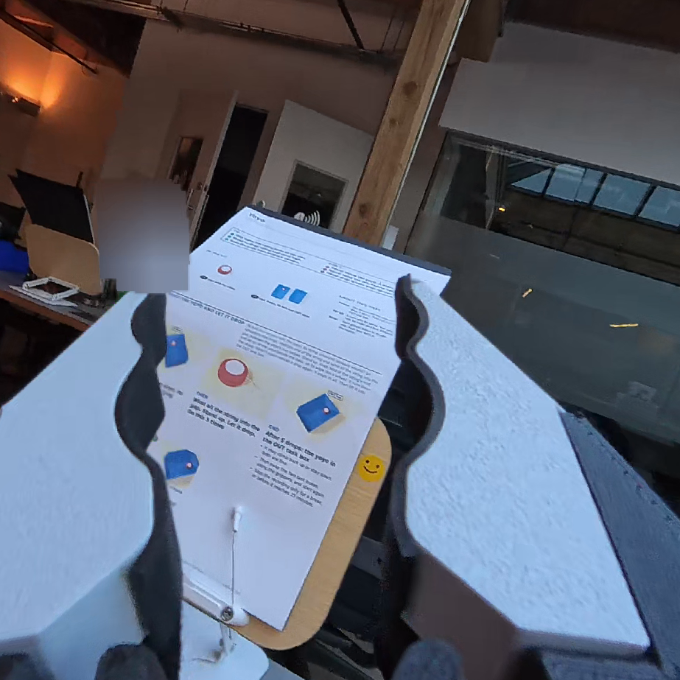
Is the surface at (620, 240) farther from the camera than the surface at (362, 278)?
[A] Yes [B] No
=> A
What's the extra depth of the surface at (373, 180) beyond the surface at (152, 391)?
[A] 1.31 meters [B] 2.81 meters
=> B
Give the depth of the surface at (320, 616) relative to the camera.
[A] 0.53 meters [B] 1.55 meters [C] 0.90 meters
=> A
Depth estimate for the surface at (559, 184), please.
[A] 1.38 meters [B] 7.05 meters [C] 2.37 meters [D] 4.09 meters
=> D
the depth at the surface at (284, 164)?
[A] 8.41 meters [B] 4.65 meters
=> B
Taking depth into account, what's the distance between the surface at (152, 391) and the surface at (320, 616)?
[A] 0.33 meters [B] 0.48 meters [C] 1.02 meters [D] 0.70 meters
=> B
